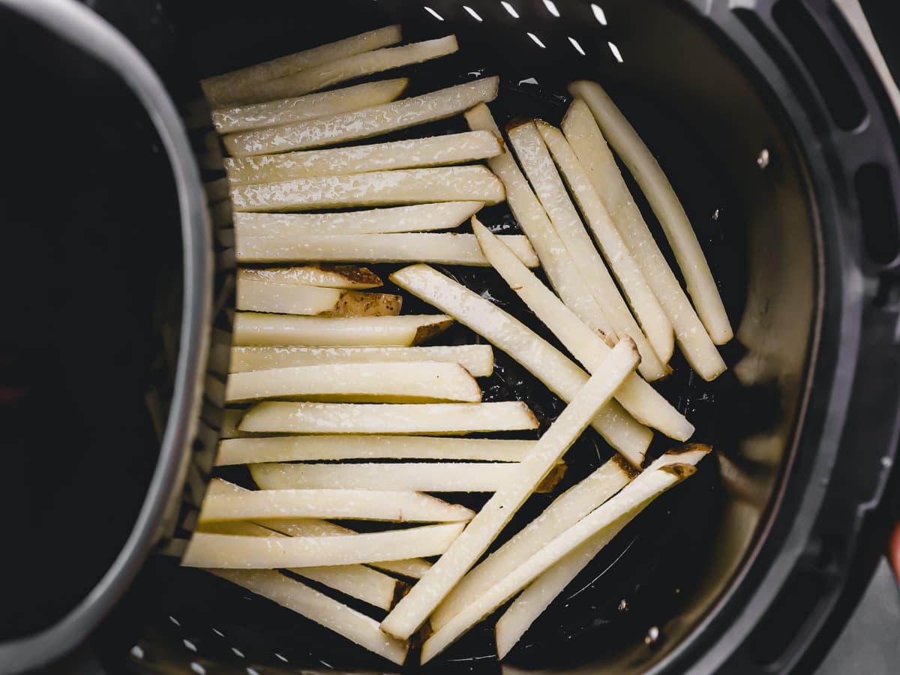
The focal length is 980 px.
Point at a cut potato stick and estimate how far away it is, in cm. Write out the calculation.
Pixel: (370, 449)
Edge pixels: (219, 449), (532, 446)
Size in pixels = √((532 - 219)² + (449 - 446)²) = 313 px
Real size ≈ 9.7 cm
Distance = focal length · real size / size in pixels = 980 · 9.7 / 313 = 30.4 cm
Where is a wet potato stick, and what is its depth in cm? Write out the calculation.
Pixel: (511, 495)
Edge pixels: (395, 635), (633, 343)
Size in pixels = √((633 - 395)² + (635 - 343)²) = 377 px
Real size ≈ 11.1 cm
Distance = focal length · real size / size in pixels = 980 · 11.1 / 377 = 28.9 cm
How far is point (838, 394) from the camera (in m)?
0.257
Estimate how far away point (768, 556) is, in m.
0.261
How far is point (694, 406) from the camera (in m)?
0.326
